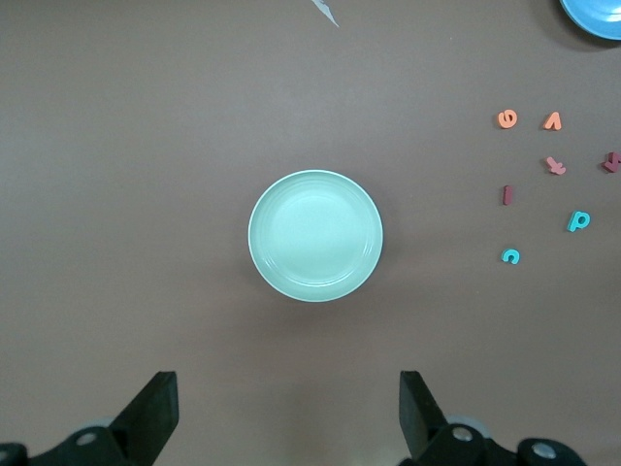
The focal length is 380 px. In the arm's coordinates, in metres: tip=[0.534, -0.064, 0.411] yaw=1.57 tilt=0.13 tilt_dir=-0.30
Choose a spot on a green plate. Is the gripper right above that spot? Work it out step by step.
Green plate: pixel (315, 235)
Going straight down, the gripper lands at: (316, 221)
Gap right in the image ≈ -0.002 m
Gap up in the image ≈ -0.020 m
Image right, in the arm's axes = (cos(yaw), sin(yaw)) = (cos(1.57), sin(1.57)) = (0.001, 1.000)
Image up, in the arm's axes = (-sin(yaw), cos(yaw)) = (-1.000, 0.001)
Move = gap right · image right + gap up · image up = -0.002 · (0.001, 1.000) + (-0.020) · (-1.000, 0.001) = (0.020, -0.002) m
Target = tip + move = (0.534, -0.064) + (0.020, -0.002) = (0.554, -0.066) m
Length of the move = √(0.020² + (-0.002)²) = 0.02010 m
Lined up (within 0.02 m)? 0.02010 ≥ 0.02, so no
